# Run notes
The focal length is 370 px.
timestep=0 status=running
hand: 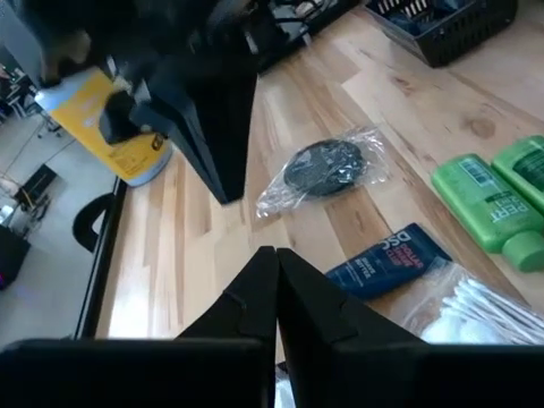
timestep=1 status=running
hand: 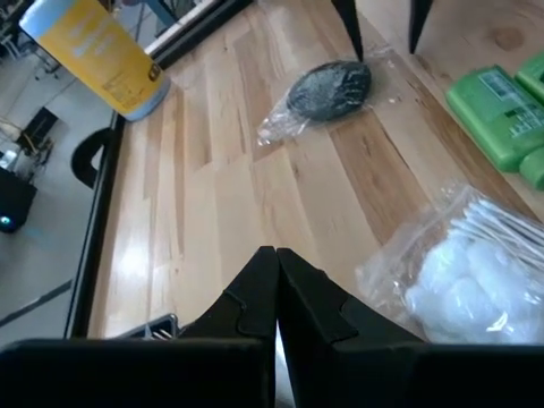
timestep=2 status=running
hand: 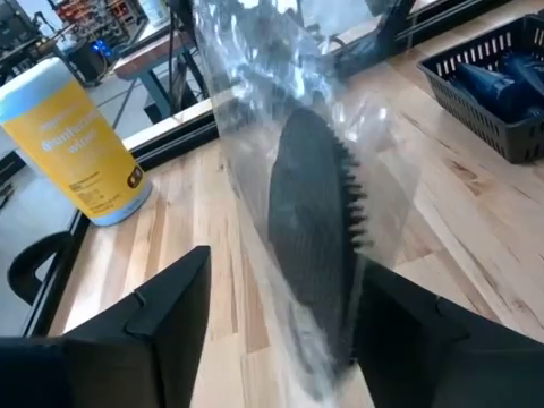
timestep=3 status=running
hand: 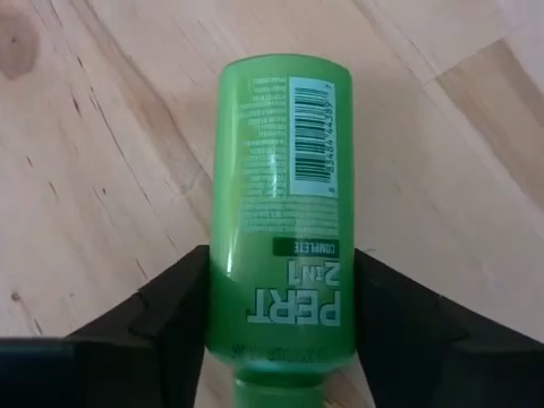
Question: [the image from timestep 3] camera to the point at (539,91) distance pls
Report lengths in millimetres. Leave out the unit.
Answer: 122

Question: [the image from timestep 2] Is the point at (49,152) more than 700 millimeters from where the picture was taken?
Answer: nope

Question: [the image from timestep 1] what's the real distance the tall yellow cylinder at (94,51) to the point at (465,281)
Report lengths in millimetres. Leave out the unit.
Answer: 556

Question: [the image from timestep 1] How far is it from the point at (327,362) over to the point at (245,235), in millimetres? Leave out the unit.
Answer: 277

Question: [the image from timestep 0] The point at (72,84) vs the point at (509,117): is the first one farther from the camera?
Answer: yep

